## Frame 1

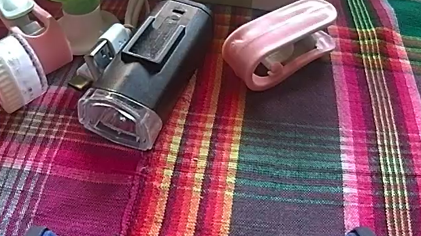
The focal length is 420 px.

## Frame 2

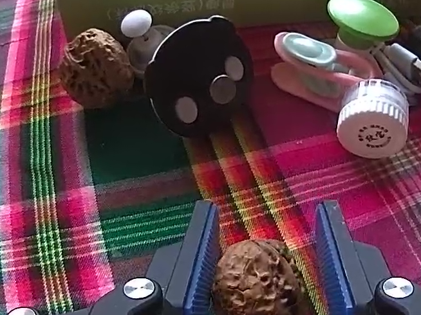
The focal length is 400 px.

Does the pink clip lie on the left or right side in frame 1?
right
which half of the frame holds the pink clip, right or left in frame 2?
right
